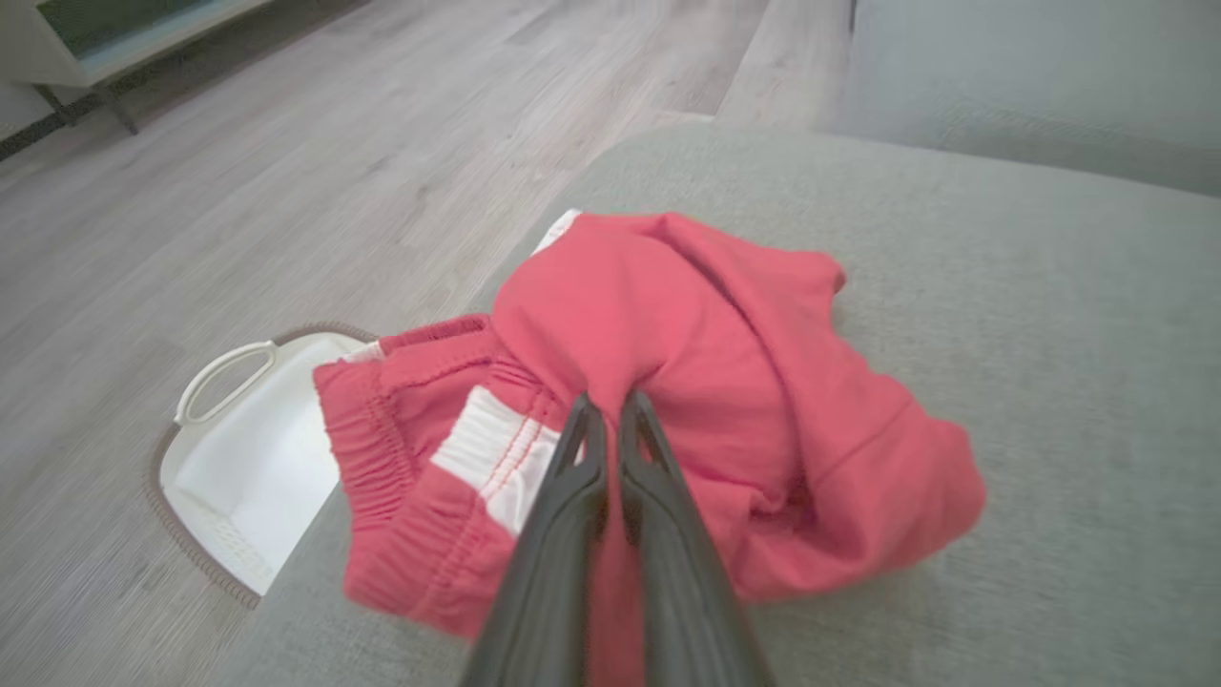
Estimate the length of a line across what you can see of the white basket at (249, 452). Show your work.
Physical size ≈ 24.1 cm
Edge pixels: (187, 549), (329, 331)
Size in the image = √((329 − 187)² + (549 − 331)²) = 260 px
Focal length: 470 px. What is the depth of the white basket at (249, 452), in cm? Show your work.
Depth = focal length × physical size ÷ size in the image = 470 × 24.1 ÷ 260 = 43.6 cm
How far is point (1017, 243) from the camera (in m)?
0.21
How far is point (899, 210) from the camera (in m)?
0.23
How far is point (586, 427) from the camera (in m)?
0.09
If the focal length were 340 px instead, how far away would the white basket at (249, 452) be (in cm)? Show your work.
Depth = focal length × physical size ÷ size in the image = 340 × 24.1 ÷ 260 = 31.5 cm
